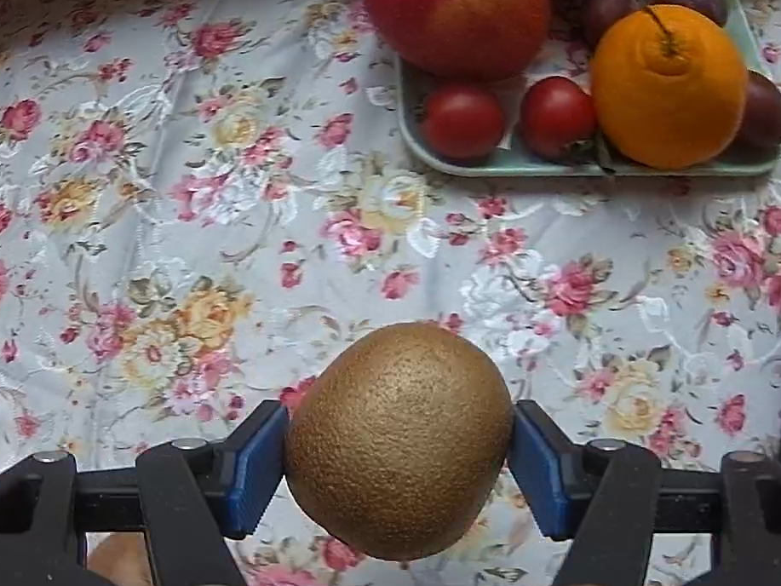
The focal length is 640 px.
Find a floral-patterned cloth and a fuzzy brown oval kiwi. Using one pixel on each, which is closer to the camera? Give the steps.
Floral-patterned cloth: at (55, 239), depth ~ 25.7 cm
Fuzzy brown oval kiwi: at (399, 439), depth ~ 12.3 cm
Compare the depths: 12.3 < 25.7
Answer: fuzzy brown oval kiwi
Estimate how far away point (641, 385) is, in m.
0.239
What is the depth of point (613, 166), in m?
0.253
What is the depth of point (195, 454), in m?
0.100
